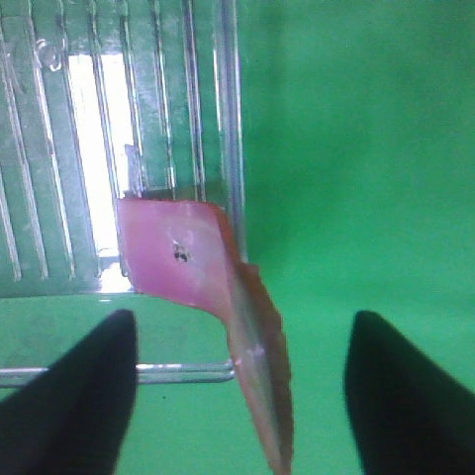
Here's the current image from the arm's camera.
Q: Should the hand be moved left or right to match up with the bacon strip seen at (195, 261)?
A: left
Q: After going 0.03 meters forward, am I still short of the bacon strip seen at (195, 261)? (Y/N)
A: Y
